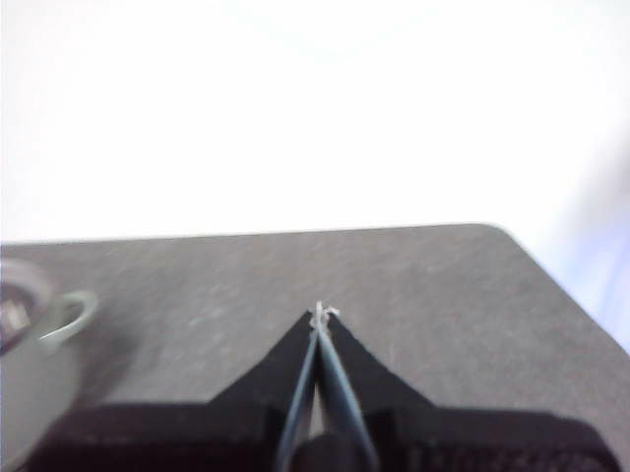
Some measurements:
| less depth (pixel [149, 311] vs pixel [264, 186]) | pixel [149, 311] |
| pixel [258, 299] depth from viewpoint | 0.664 meters |
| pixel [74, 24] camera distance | 0.680 meters |
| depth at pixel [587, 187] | 0.851 meters |
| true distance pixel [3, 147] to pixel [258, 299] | 0.520 meters |
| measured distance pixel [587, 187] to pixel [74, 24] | 0.930 meters |
